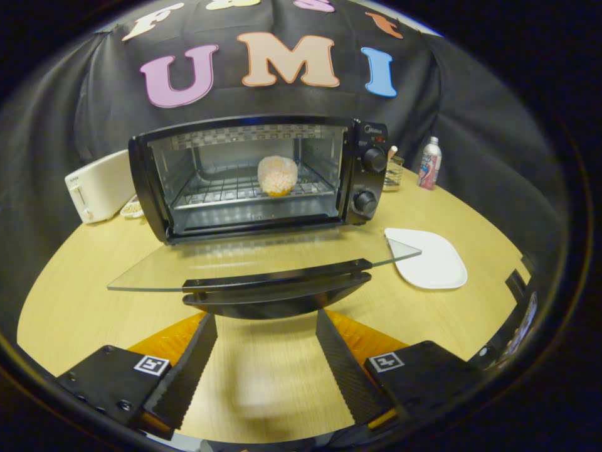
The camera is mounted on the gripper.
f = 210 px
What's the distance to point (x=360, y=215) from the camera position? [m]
0.311
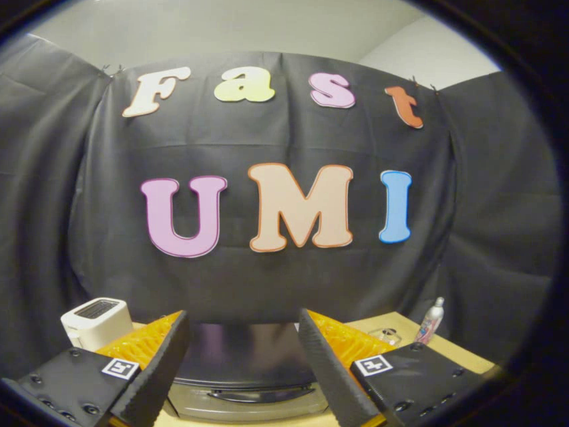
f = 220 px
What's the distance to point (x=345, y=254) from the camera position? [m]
0.729
